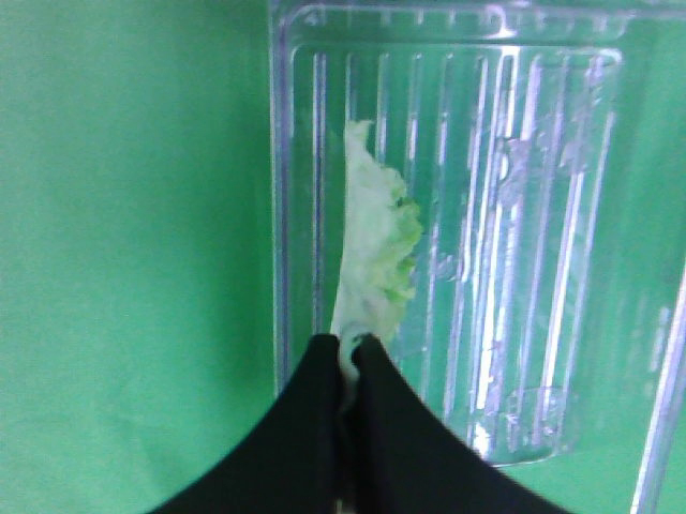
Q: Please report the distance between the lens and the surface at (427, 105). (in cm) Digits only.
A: 18.5
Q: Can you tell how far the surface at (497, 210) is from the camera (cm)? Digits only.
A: 20.1
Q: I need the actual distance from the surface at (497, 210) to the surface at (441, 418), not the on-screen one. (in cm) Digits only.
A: 9.0
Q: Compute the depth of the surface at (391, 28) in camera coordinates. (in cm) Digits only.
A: 17.5
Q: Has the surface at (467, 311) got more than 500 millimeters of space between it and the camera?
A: no
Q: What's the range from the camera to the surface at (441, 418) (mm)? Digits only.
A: 222
